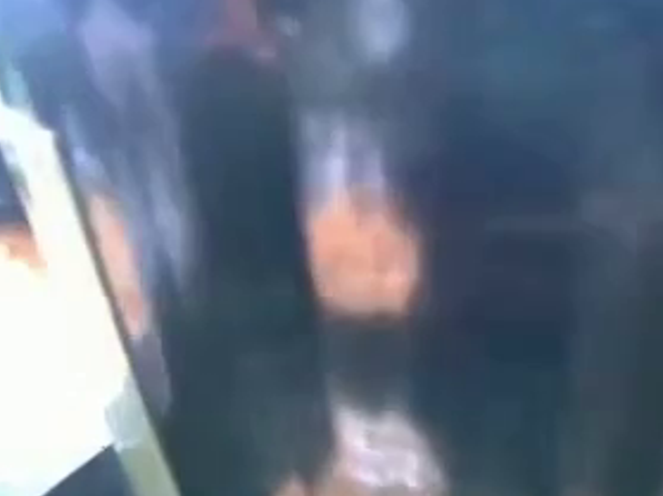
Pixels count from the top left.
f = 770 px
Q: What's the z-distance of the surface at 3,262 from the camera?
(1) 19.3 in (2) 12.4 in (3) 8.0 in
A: 1
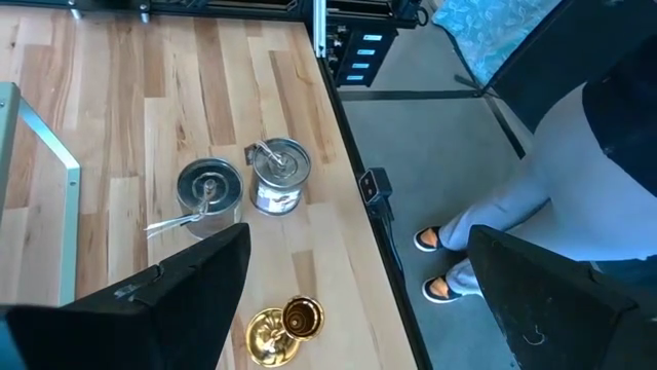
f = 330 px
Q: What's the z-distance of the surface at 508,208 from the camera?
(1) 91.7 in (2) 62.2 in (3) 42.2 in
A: 3
